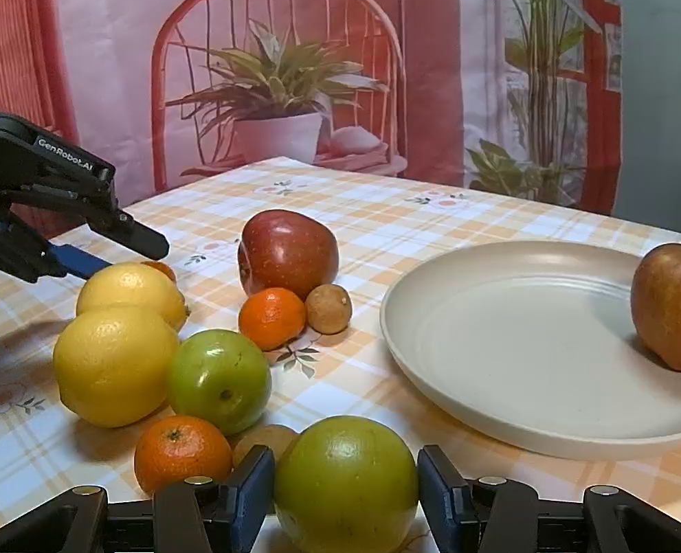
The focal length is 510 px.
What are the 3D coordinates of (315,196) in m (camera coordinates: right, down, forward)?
(-0.026, -0.086, 0.546)

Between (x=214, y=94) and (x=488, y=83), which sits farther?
(x=488, y=83)

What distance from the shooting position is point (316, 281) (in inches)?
11.42

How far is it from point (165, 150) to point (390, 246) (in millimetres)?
512

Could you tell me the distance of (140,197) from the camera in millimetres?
779

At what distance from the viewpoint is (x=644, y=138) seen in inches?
51.11

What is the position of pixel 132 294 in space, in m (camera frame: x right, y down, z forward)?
(-0.109, 0.007, 0.255)

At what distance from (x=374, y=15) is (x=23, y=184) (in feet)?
2.219

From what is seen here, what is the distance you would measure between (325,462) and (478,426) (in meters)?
0.086

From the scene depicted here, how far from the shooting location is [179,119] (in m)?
0.748

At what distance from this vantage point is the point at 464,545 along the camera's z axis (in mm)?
88

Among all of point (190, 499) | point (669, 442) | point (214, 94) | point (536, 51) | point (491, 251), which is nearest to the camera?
point (190, 499)

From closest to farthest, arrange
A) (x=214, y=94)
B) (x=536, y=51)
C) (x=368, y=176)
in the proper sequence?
(x=368, y=176)
(x=214, y=94)
(x=536, y=51)

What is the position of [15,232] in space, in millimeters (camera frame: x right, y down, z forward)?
(-201, -33, 273)

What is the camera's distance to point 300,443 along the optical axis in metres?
0.125

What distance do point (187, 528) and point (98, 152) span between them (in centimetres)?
78.1

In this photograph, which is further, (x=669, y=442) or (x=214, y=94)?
(x=214, y=94)

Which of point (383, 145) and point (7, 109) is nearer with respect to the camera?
point (7, 109)

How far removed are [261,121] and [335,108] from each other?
120mm

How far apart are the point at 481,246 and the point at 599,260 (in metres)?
0.079

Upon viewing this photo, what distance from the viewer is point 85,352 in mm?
197

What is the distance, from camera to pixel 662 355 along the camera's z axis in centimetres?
21.2

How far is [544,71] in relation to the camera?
864 mm
